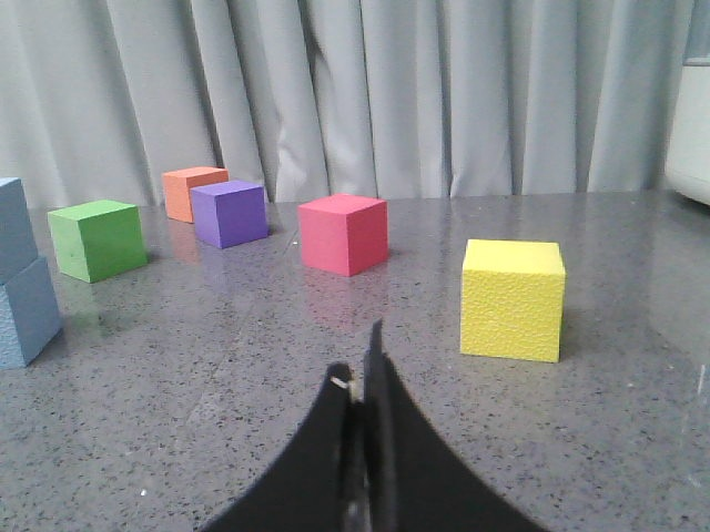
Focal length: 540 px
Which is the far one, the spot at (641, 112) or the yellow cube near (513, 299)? The more distant is the spot at (641, 112).
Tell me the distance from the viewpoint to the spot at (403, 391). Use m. The depth is 0.097 m.
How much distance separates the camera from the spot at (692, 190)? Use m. About 0.621 m from the camera.
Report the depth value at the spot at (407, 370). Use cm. Depth: 34.1 cm.
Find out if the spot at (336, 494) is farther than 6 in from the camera No
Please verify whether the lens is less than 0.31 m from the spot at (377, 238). No
